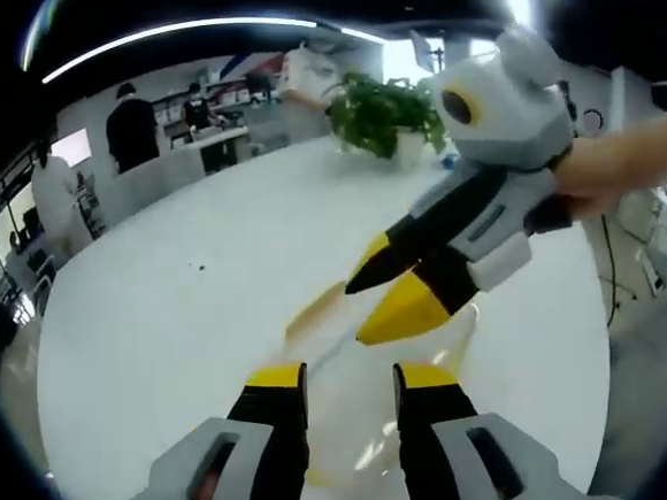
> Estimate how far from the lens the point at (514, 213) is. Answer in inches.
It's 3.5in away.
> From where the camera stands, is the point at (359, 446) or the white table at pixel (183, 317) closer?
The point at (359, 446) is closer.
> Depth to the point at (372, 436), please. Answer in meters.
Approximately 0.153m.
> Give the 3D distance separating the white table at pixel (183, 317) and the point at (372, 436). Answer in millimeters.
About 271mm, straight-line.
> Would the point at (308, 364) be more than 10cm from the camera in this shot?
Yes.
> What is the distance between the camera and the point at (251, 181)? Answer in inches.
The depth is 28.3in.
